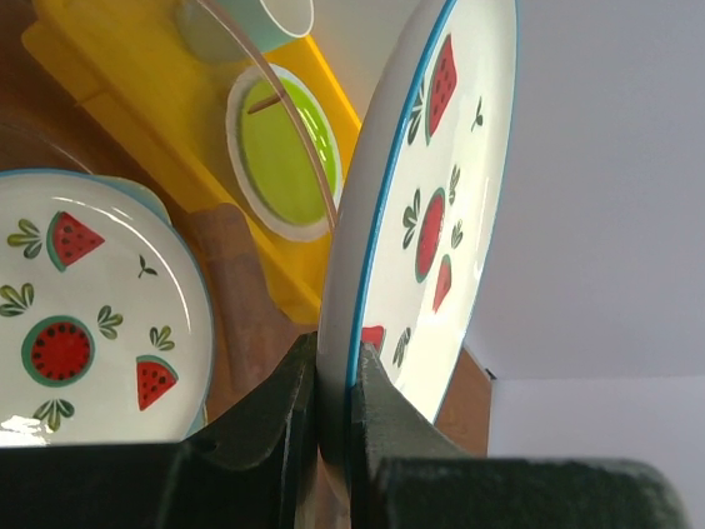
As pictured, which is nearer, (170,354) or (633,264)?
(170,354)

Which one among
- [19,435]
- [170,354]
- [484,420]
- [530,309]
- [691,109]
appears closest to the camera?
[19,435]

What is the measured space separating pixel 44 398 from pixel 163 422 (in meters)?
0.080

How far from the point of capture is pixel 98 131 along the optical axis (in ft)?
1.181

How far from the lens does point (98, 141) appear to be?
0.359 m

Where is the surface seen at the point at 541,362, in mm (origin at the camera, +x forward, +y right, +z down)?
(1029, 406, 209)

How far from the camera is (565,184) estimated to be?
0.616m

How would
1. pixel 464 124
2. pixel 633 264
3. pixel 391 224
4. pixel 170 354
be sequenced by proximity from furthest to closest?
pixel 633 264
pixel 170 354
pixel 464 124
pixel 391 224

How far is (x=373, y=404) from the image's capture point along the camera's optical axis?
9.2 centimetres

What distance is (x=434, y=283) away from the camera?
219 mm

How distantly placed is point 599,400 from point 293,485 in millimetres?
1102

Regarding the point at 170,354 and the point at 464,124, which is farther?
the point at 170,354

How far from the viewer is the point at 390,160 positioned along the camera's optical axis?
102 millimetres

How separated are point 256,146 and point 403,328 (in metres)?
0.317

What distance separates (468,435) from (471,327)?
20.8 cm

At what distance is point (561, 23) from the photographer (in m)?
0.456

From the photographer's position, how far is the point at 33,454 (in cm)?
3.4

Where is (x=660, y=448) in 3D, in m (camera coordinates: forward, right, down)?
(0.907, 0.591, 0.352)

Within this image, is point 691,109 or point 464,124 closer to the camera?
point 464,124

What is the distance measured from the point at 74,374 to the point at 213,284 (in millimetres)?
116

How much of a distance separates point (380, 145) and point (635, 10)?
46.3cm

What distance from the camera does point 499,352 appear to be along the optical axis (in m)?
1.031

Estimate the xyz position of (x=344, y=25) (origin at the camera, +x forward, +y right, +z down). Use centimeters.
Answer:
(50.5, -0.8, -24.8)
